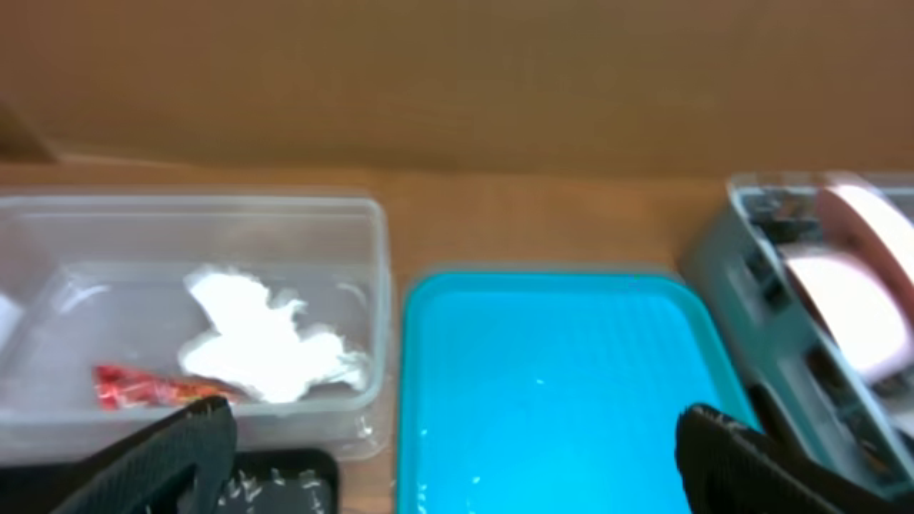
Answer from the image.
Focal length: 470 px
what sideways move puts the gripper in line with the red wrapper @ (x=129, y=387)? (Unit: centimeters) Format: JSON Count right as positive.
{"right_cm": -25.6}
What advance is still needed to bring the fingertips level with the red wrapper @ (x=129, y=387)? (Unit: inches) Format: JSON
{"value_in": 8.0}
